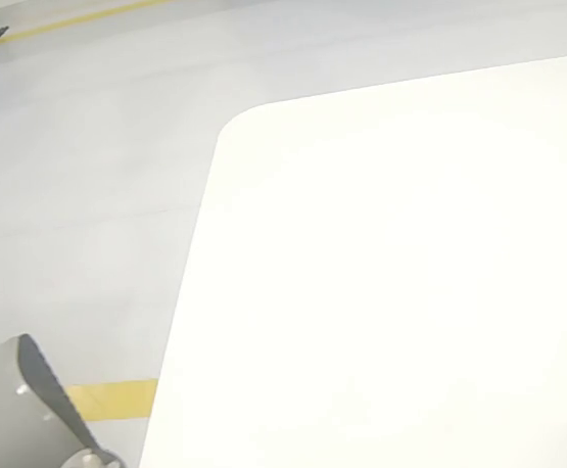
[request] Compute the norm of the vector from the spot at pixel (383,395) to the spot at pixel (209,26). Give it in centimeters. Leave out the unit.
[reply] 266.2
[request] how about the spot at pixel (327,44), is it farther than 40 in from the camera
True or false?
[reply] true
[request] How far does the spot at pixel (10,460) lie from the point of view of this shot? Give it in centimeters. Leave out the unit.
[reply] 8.1
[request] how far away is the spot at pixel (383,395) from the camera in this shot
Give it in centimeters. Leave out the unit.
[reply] 29.5
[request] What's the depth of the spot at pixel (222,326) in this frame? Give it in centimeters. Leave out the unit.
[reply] 37.7
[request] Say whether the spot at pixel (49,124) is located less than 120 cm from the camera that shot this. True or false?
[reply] false
